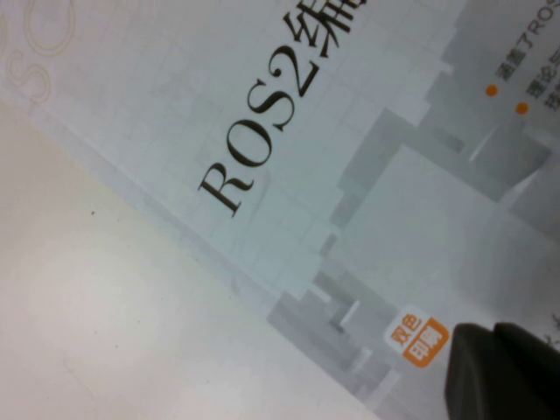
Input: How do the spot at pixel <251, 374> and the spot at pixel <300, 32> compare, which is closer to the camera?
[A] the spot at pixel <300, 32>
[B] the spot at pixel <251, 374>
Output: A
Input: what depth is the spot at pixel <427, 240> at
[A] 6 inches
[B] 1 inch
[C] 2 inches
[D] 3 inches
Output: A
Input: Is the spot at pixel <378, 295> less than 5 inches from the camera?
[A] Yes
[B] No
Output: B
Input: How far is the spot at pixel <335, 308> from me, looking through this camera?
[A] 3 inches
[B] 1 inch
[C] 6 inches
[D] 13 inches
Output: C
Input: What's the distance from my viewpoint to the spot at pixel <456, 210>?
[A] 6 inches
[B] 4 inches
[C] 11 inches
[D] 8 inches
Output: A
